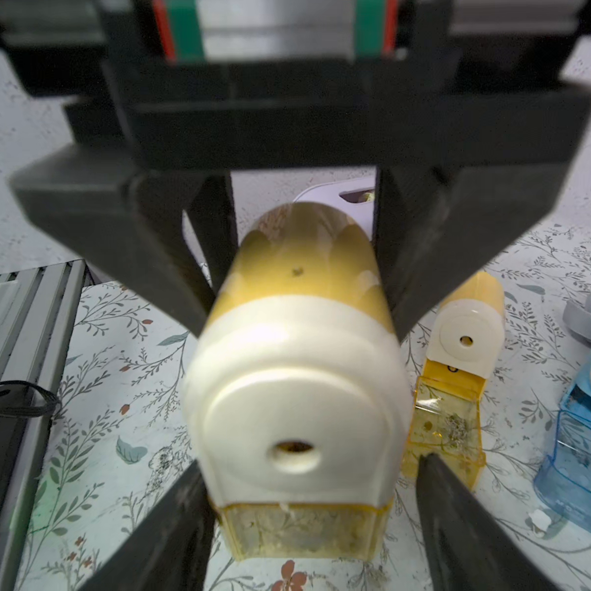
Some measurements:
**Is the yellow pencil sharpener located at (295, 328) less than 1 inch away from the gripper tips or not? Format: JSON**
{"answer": false}

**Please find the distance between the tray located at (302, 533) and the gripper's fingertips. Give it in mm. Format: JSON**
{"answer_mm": 13}

